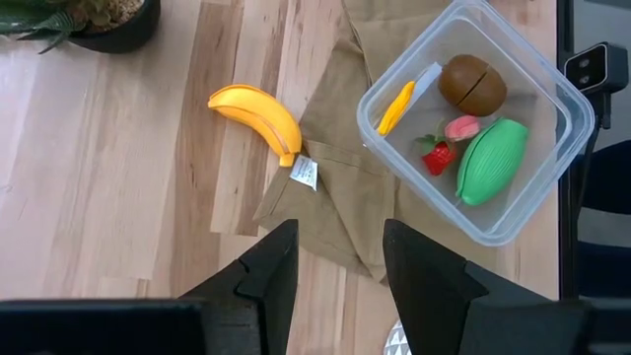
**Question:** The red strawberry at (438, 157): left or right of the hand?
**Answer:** Relative to the end effector, the red strawberry at (438, 157) falls on the right.

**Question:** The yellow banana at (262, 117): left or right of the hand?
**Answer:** Relative to the end effector, the yellow banana at (262, 117) falls on the left.

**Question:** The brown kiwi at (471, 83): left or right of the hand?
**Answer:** Relative to the end effector, the brown kiwi at (471, 83) falls on the right.

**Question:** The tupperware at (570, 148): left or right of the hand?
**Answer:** Relative to the end effector, the tupperware at (570, 148) falls on the right.

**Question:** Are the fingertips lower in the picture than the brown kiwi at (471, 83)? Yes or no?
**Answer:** Yes.

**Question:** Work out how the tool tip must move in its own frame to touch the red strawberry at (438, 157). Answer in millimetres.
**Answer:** Using the gripper's own axes, the move from the fingertips to the red strawberry at (438, 157) is 105 millimetres to the right, 28 millimetres down and 199 millimetres forward.

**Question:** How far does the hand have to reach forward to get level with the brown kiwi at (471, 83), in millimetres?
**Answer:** Along the tool axis, the brown kiwi at (471, 83) sits beyond the tool tip by 217 millimetres.

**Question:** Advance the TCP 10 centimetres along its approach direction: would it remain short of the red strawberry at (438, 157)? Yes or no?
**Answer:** yes

